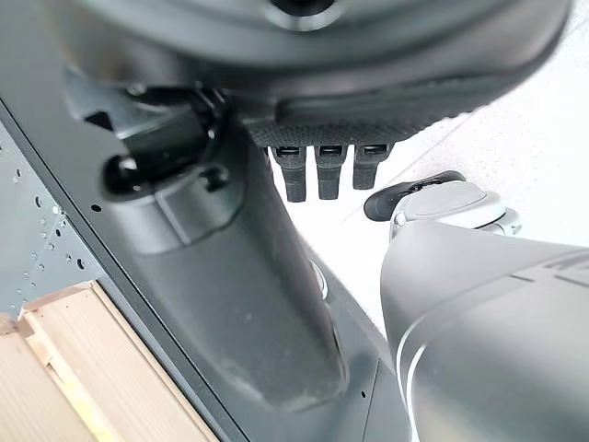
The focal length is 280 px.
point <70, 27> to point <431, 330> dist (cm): 13.5
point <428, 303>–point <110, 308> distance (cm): 32.1
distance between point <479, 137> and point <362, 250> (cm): 29.7
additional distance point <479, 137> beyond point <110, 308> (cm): 18.2
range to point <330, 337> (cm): 9.0
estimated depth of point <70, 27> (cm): 4.1
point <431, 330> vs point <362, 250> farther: point <362, 250>
